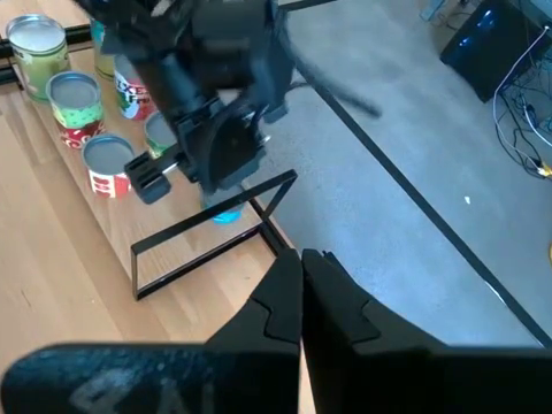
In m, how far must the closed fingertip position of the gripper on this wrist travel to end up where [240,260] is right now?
0.456

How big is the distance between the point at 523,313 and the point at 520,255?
330 millimetres

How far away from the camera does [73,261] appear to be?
483mm

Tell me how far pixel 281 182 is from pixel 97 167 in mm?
230

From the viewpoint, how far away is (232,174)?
33.6cm

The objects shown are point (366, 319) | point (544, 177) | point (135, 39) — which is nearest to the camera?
point (366, 319)

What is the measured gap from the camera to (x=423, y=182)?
2.061 meters

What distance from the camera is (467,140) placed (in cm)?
236.5

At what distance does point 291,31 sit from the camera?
2321 mm

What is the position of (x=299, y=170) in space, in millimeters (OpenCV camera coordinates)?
(112, -178, 1831)

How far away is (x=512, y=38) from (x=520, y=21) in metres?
0.100

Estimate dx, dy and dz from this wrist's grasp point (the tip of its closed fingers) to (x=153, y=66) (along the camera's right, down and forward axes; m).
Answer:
(-0.104, -0.131, 0.183)

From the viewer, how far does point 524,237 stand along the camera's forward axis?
2093 mm

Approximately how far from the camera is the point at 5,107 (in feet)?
1.822

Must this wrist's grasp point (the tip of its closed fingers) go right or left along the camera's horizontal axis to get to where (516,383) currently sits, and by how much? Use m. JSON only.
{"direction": "right", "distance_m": 0.017}

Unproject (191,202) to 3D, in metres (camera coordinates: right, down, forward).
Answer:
(-0.122, -0.006, 0.530)

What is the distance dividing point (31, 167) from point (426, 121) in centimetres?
225.9

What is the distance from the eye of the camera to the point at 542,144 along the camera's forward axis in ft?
8.488

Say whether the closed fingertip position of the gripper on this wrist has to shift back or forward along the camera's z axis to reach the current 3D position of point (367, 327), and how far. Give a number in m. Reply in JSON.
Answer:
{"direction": "back", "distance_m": 0.046}

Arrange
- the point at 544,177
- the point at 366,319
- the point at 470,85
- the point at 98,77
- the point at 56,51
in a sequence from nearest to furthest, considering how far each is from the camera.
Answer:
the point at 366,319 → the point at 56,51 → the point at 98,77 → the point at 544,177 → the point at 470,85

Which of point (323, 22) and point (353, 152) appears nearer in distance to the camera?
point (353, 152)

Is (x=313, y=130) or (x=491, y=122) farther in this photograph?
(x=491, y=122)

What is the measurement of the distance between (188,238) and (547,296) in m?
2.106

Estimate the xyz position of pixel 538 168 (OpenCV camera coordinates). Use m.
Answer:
(1.672, -0.246, 2.429)

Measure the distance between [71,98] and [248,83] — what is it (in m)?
0.300

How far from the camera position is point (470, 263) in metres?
1.882

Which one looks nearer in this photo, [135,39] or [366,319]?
[366,319]
